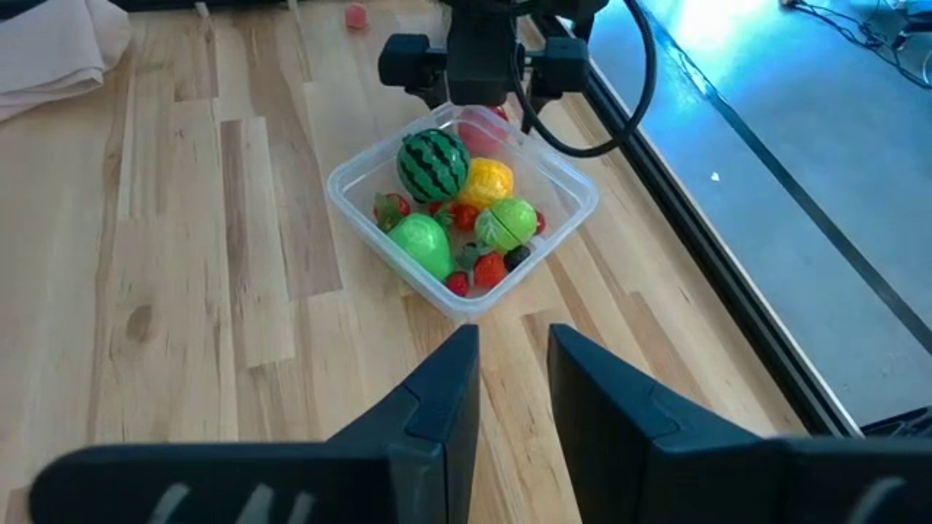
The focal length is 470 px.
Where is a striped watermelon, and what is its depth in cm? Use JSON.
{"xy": [431, 155], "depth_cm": 38.7}
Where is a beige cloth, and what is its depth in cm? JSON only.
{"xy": [66, 38], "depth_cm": 46.6}
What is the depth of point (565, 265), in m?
0.44
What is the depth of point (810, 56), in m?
2.54
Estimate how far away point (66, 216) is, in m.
0.41
